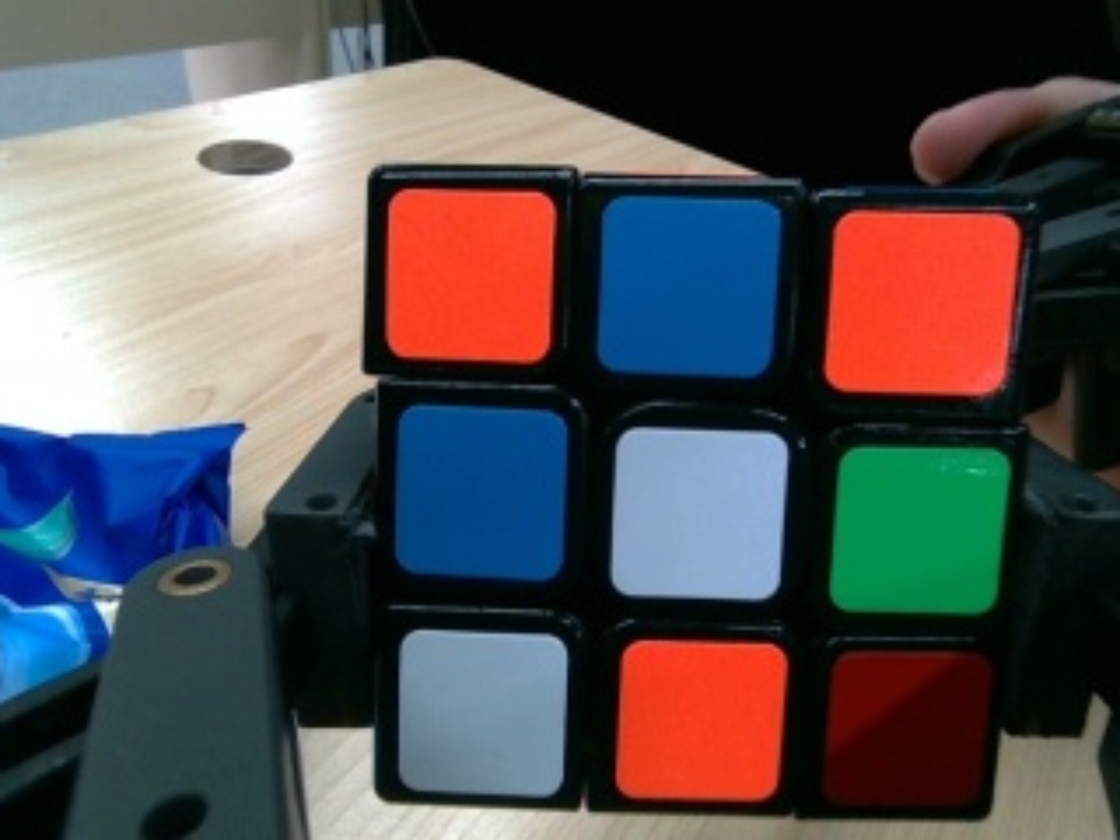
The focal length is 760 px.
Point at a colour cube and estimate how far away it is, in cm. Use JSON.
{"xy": [691, 358], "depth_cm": 7.0}
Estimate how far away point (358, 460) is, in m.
0.083
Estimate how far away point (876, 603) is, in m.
0.072
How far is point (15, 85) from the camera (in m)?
1.565
